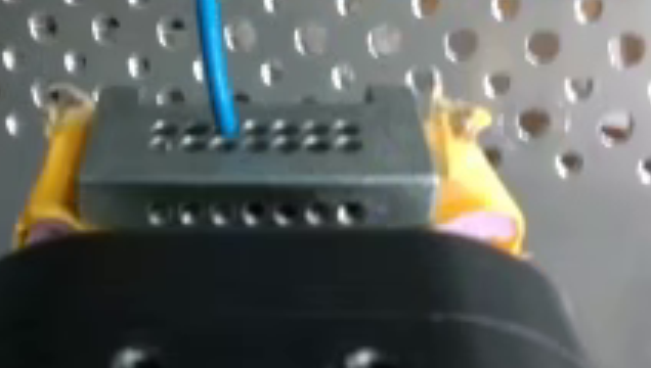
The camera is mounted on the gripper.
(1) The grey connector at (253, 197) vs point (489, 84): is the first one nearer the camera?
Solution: Yes.
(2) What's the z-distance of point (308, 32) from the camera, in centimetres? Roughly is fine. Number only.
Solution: 25
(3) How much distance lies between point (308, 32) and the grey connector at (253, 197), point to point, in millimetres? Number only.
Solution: 144
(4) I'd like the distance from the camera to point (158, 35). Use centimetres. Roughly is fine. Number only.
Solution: 26
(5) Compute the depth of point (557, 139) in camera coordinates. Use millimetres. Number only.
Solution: 249
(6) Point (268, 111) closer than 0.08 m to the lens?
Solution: No.
